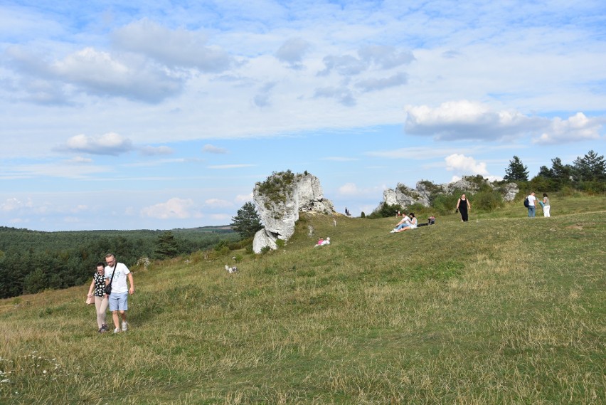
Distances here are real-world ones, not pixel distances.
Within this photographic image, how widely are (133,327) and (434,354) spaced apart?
8.46 metres

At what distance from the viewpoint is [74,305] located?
19500 millimetres

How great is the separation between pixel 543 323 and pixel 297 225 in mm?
33264

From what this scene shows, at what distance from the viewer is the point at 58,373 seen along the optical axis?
7.55 metres

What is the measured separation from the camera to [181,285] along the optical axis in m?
20.0

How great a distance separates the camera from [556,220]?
21.8 m

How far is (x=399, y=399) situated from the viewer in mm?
5742

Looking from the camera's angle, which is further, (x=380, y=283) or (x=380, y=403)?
(x=380, y=283)

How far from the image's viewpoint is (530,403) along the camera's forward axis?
17.9 ft

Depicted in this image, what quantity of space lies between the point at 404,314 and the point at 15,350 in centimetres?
849

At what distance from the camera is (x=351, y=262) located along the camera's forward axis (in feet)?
65.8

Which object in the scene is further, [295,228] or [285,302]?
[295,228]

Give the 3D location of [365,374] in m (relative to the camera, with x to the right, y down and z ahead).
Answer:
(0.93, 2.57, 6.68)

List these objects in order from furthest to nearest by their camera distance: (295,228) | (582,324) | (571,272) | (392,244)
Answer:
(295,228)
(392,244)
(571,272)
(582,324)

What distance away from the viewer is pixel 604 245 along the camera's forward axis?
16.8 m

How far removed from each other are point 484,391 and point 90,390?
5617 millimetres

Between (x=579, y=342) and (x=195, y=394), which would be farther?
(x=579, y=342)

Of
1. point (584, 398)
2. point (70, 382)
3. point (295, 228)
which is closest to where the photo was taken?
point (584, 398)

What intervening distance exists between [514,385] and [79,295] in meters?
28.3

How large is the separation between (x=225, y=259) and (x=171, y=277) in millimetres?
7167

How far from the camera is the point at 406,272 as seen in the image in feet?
55.2

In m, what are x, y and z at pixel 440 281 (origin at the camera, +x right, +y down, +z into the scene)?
(4.63, 2.66, 15.02)

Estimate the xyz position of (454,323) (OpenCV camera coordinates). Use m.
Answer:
(3.29, 2.62, 9.67)
